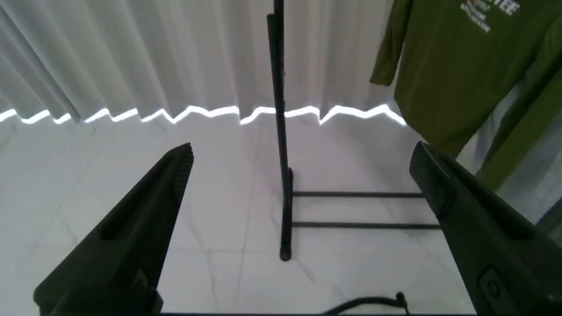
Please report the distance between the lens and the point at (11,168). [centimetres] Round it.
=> 136 centimetres
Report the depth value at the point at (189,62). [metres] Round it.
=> 1.40 metres
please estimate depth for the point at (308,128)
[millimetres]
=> 1518 millimetres
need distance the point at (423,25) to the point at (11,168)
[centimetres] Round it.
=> 183 centimetres
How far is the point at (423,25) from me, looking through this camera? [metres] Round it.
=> 0.71 metres
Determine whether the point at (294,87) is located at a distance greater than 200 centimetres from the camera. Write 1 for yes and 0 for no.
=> 0
